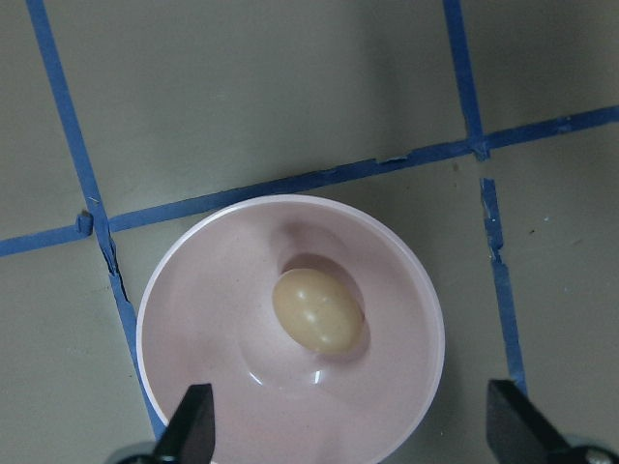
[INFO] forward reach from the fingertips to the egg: 86 mm
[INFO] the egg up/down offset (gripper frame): 5 mm up
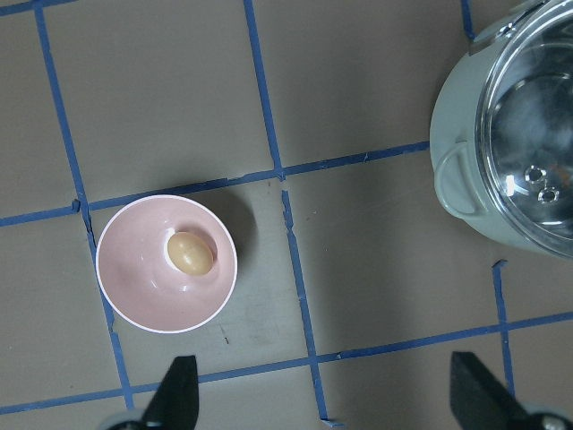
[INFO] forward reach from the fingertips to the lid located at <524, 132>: 301 mm
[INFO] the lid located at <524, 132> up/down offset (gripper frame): 118 mm up
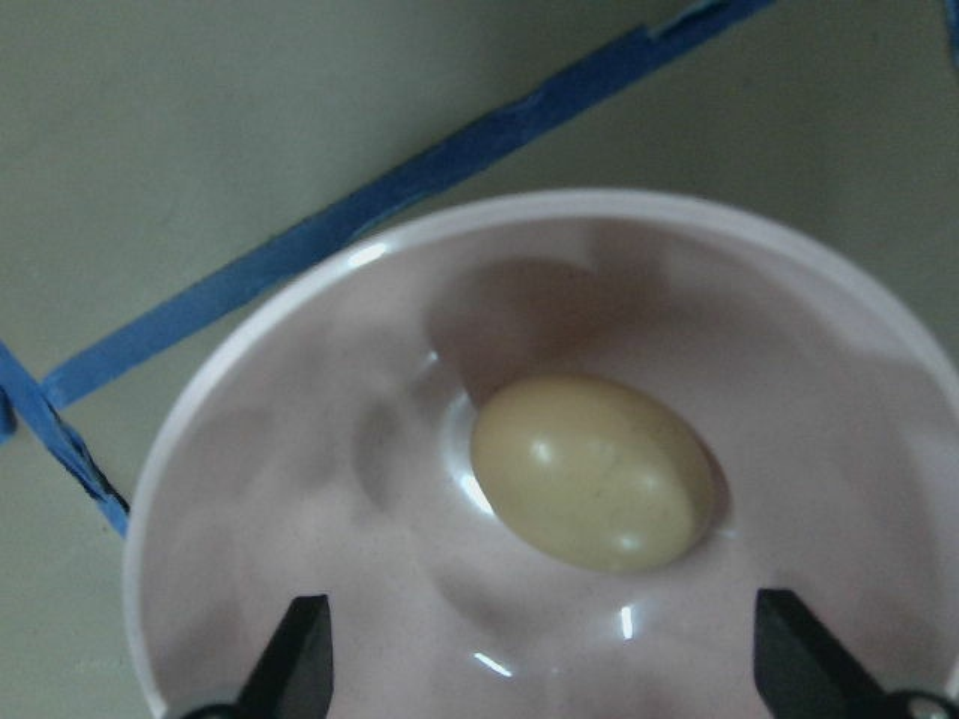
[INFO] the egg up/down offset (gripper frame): 34 mm up
